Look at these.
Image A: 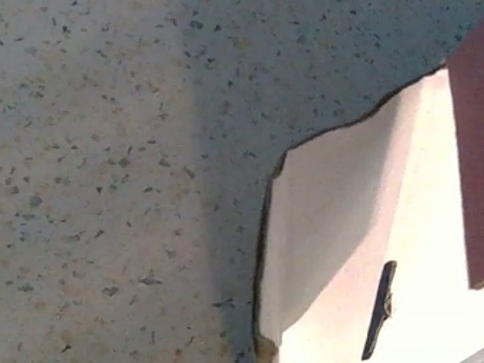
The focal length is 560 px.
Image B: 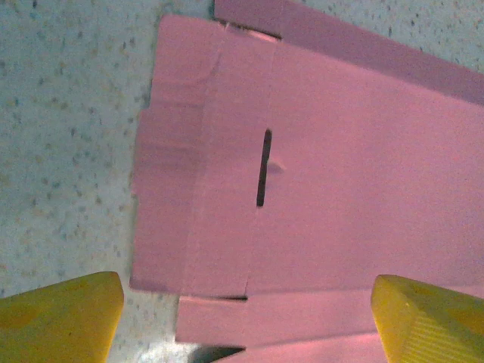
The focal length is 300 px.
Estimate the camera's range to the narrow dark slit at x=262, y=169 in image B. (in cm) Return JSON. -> {"result_cm": 16}
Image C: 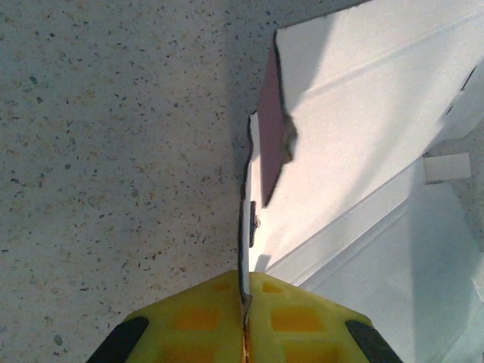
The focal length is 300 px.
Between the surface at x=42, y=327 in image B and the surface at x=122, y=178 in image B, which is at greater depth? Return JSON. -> {"result": "surface at x=122, y=178 in image B"}
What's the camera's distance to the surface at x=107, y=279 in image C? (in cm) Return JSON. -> {"result_cm": 16}
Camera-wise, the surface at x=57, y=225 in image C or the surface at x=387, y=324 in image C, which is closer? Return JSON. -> {"result": "surface at x=57, y=225 in image C"}
